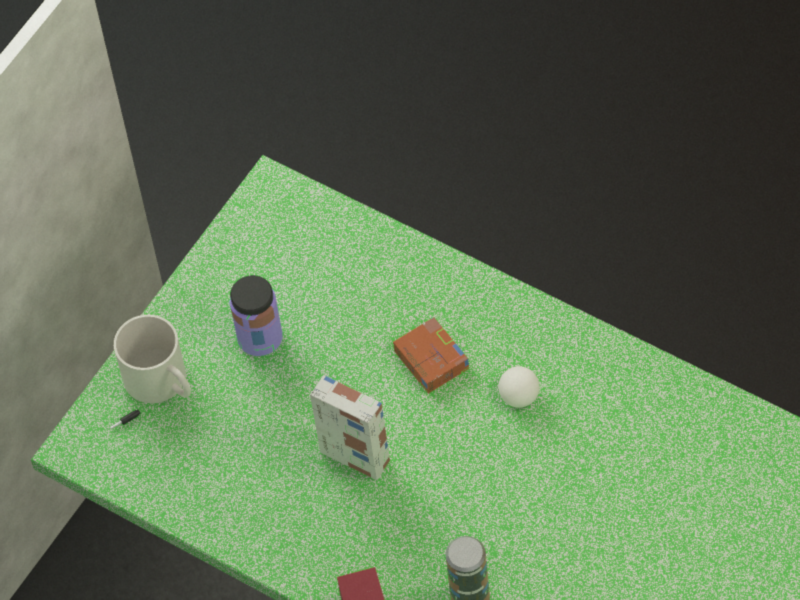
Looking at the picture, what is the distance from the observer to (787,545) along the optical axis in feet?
14.551

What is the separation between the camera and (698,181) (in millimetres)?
5787

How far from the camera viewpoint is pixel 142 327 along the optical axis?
15.124ft

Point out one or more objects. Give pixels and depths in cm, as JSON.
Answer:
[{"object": "box", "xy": [350, 427], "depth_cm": 443.8}, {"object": "ball", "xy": [519, 387], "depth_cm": 453.2}]

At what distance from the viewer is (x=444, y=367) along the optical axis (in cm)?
458.6

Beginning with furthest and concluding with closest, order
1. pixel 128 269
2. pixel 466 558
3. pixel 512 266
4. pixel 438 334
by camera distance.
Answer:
pixel 512 266 > pixel 128 269 > pixel 438 334 > pixel 466 558

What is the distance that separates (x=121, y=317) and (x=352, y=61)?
86.6cm

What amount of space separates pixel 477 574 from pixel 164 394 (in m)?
0.567

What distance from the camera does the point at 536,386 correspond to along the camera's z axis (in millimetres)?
4545

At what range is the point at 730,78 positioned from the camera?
590.0 cm

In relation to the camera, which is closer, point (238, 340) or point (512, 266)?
point (238, 340)

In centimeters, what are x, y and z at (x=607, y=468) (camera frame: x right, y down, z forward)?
(28.4, 23.1, 451.6)

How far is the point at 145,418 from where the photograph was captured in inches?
181.39

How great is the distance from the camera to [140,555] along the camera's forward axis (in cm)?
546.7

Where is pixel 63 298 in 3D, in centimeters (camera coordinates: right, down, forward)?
(-52.3, -0.2, 511.8)

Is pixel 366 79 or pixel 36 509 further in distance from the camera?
pixel 366 79

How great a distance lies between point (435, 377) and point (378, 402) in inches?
7.37

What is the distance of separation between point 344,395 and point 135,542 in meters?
1.156
